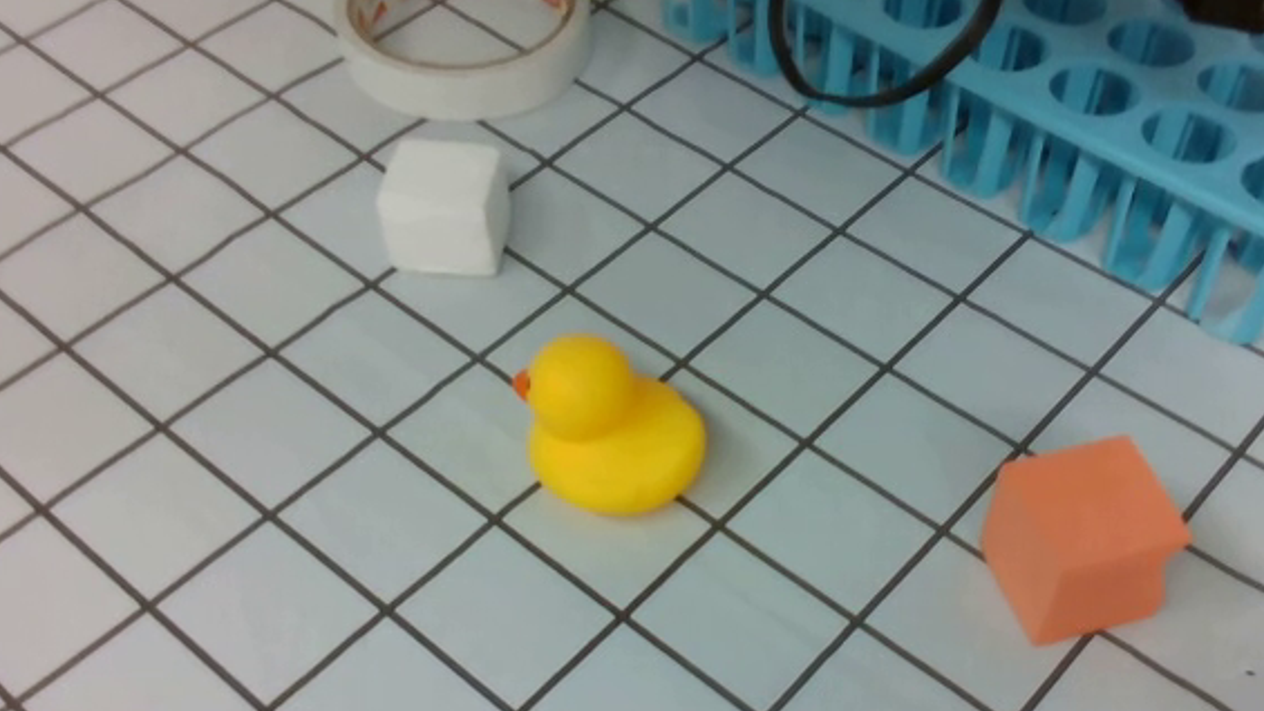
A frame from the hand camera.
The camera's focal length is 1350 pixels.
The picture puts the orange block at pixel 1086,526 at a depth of 33cm.
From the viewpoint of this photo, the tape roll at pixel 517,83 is 48cm away.
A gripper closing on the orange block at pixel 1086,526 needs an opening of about 5cm.
